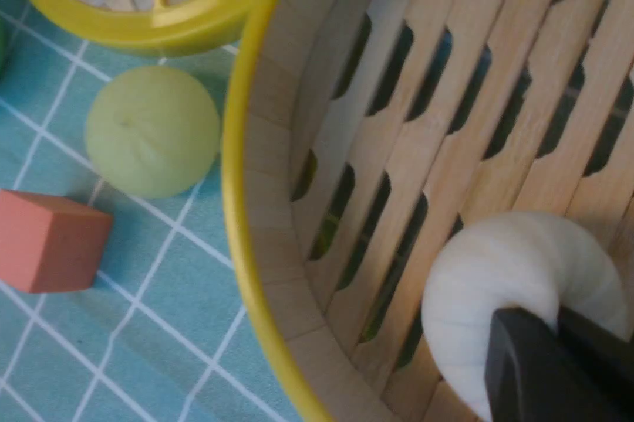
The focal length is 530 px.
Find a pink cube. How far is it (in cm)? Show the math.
Pixel: (46, 232)
Opposite edges: (27, 292), (58, 197)
Span in pixels = √((58 − 27)² + (292 − 197)²) = 100 px
Physical span ≈ 4.6 cm
Distance from the camera = focal length × physical span ÷ span in pixels = 530 × 4.6 ÷ 100 = 24.4 cm
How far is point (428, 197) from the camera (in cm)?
18.3
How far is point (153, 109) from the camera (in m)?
0.214
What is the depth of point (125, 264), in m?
0.262
